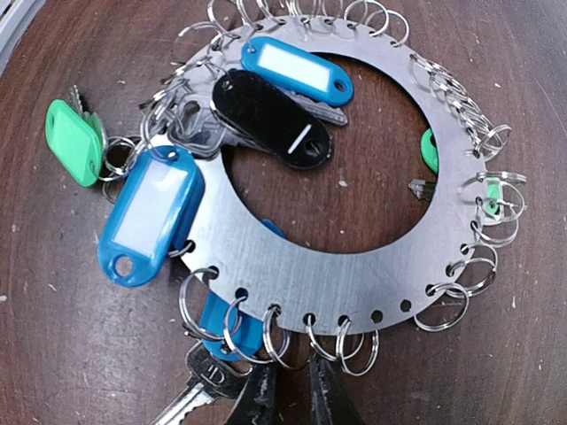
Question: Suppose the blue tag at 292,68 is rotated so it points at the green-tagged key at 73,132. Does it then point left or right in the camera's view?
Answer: left

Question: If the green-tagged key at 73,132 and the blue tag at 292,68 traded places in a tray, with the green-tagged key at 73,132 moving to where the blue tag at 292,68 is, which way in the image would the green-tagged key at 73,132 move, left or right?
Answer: right

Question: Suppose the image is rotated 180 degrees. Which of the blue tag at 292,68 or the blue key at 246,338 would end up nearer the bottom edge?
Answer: the blue tag

